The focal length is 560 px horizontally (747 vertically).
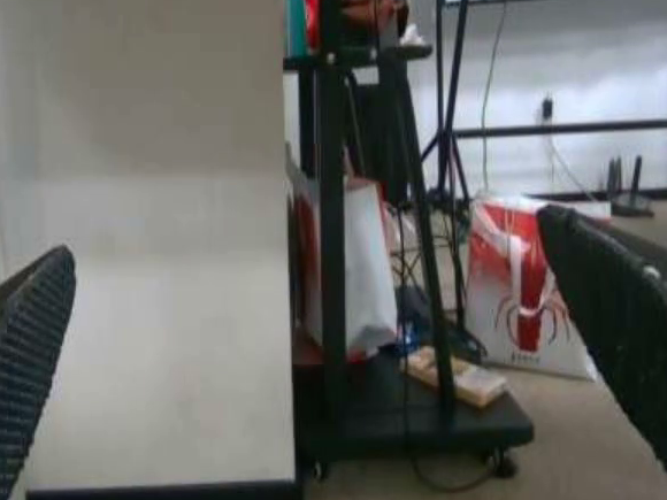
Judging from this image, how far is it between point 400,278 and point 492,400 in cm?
51.9

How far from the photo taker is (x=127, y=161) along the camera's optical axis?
80.4 cm

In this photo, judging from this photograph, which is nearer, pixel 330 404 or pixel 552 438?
pixel 330 404

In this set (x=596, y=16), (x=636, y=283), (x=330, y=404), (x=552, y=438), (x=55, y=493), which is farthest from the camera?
(x=596, y=16)

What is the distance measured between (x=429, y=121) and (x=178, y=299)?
222.6 cm

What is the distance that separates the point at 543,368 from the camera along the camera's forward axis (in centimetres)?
140.6

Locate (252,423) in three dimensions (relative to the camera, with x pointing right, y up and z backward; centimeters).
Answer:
(-13.4, -20.9, -90.6)

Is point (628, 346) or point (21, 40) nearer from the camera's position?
point (628, 346)

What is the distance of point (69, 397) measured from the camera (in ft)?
2.796

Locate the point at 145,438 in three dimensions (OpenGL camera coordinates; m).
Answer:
(-0.304, -0.229, -0.884)

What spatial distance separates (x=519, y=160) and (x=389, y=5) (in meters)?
2.239

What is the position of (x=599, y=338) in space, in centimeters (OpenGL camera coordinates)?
(4.7, -1.2, -10.8)

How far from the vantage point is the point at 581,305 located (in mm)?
114

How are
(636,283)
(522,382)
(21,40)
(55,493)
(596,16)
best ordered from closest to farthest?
(636,283), (21,40), (55,493), (522,382), (596,16)

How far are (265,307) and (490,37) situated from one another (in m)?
2.409

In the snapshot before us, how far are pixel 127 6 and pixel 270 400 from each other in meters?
0.506

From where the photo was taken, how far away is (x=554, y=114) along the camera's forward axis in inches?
120.60

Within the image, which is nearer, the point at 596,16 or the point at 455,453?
the point at 455,453

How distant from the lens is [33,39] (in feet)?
2.472

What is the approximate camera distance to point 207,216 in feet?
2.745

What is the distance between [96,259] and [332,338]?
16.81 inches

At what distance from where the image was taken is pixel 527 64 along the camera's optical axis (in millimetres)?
2993

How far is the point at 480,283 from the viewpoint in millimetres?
1415
